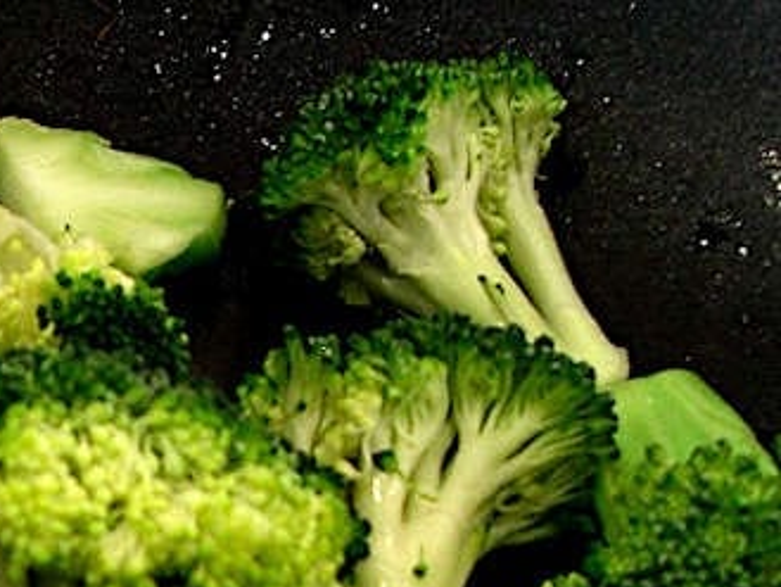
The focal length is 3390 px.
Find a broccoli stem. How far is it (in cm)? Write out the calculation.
Location: (554, 279)
Endpoints: (509, 167), (606, 383)
Size in pixels = sqrt((606 - 509)^2 + (383 - 167)^2) = 237 px
Physical size: about 2.6 cm
Distance from the camera = focal length * physical size / size in pixels = 3390 * 2.6 / 237 = 37.2 cm
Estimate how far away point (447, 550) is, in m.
0.34
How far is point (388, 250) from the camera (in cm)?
37.0
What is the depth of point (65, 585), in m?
0.32
